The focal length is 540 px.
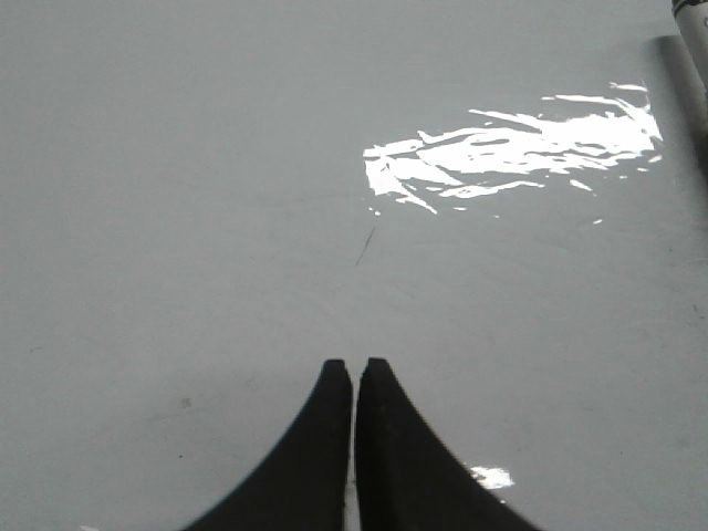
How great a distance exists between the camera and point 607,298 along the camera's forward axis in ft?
0.672

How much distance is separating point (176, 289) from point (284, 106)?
0.297 ft

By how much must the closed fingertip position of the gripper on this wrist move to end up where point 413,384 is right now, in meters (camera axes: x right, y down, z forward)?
(0.021, 0.017, 0.079)

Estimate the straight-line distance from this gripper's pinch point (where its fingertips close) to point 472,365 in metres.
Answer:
0.092

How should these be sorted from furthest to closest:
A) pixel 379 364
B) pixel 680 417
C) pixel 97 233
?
pixel 97 233
pixel 680 417
pixel 379 364

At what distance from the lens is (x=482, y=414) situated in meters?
0.191

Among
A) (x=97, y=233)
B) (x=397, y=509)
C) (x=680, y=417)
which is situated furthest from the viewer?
(x=97, y=233)

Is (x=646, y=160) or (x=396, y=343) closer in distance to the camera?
(x=396, y=343)

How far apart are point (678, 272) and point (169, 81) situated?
0.734ft

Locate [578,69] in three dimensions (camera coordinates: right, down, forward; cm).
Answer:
(9.7, -7.6, 24.0)

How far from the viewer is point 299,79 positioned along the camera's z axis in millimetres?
243

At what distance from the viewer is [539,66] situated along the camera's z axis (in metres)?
0.241

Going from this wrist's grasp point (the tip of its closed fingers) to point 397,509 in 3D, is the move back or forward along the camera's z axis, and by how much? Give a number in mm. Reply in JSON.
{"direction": "back", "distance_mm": 51}

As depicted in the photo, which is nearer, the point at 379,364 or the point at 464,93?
the point at 379,364

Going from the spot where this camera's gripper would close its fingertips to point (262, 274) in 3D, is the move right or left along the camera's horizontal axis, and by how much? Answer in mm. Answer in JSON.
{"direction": "left", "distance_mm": 35}

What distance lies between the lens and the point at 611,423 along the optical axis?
190 mm

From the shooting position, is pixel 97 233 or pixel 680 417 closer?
pixel 680 417

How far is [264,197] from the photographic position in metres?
0.224

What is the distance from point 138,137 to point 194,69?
0.040m

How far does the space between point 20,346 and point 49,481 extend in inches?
1.97

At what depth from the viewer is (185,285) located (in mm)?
211

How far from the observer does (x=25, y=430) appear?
193mm

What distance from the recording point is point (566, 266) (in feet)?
0.687

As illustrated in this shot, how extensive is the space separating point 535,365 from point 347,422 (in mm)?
129

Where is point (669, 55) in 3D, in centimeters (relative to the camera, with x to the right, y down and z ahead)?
(13.8, -8.2, 24.1)

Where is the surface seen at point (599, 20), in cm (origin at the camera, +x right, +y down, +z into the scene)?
(11.0, -10.0, 24.8)

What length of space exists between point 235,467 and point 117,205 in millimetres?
114
